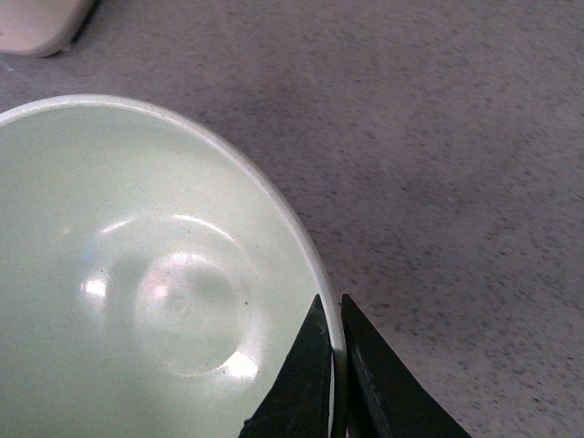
What's the as-the-crow-flies distance from the spot at <151, 273> to the green bowl at <138, 273>? Tell me briefly. Answer: I'd say 0.2 inches.
How far off is the spot at <238, 280> from the spot at <540, 341>? Tell me briefly. Answer: Just about 7.4 inches.
I need the actual distance from the spot at <399, 52> to the spot at <513, 403>, not the on-screen one. Tell me briefly. Answer: roughly 9.9 inches
distance from camera to the spot at <513, 403>? Tell me briefly. Answer: Estimated at 8.2 inches.
